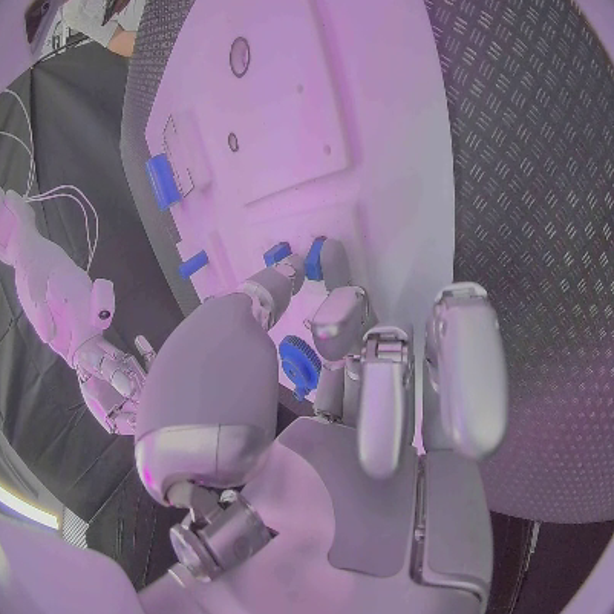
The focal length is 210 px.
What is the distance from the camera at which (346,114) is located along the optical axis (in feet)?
0.285

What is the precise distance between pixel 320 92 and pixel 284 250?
8.6cm

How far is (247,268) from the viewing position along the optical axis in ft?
0.688

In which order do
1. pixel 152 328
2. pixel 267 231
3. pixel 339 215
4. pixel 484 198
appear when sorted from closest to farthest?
pixel 484 198, pixel 339 215, pixel 267 231, pixel 152 328

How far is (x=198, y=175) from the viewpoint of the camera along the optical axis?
6.82 inches

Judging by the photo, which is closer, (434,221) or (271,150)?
(434,221)

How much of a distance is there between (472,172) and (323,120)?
3.03 inches

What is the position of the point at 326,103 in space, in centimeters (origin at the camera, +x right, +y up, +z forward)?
(1.0, 8.4, 8.7)

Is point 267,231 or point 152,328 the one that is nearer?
point 267,231

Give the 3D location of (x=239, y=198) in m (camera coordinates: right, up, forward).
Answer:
(-0.059, 0.076, 0.166)

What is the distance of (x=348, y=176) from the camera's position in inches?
4.07

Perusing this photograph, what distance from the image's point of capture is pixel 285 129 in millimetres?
108

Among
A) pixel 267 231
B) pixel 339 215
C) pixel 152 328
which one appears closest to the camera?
pixel 339 215

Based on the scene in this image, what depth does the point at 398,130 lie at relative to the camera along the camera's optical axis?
0.078m

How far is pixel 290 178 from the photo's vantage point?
0.123 metres

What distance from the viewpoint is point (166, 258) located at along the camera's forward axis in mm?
467

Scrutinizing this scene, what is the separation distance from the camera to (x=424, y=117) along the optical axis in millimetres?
68

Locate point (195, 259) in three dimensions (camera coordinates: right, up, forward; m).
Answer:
(-0.143, 0.048, 0.240)

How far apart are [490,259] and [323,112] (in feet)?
0.353

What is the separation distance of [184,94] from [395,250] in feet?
0.773

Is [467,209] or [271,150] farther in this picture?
[271,150]

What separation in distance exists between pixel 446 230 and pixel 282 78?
113 mm
